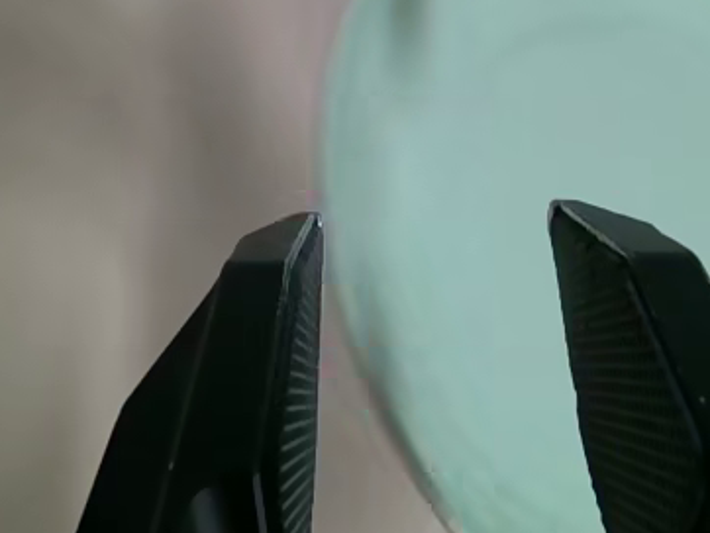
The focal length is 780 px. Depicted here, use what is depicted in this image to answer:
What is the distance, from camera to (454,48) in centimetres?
16.7

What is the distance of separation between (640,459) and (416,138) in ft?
0.317

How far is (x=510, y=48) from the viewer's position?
0.178 m

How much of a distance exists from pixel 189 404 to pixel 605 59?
159mm

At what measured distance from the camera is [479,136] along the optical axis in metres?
0.169

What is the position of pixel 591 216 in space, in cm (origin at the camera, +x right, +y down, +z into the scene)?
(2.8, -0.6, 9.2)

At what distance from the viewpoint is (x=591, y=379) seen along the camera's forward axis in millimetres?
86

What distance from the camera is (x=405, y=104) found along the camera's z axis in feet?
0.511

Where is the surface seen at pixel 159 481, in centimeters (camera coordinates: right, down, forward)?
(-1.5, 1.6, 6.2)

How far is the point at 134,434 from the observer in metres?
0.065

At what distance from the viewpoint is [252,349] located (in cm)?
6.9

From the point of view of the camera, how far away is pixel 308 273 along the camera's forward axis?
89mm

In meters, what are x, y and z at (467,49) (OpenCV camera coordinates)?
(0.025, -0.049, 0.170)

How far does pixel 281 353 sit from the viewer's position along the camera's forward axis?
2.73 inches
